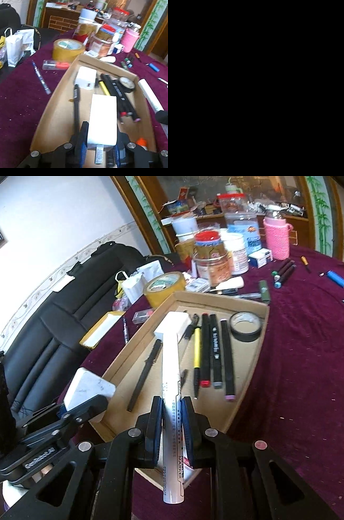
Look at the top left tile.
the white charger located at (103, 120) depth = 93 mm
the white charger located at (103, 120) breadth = 24 mm
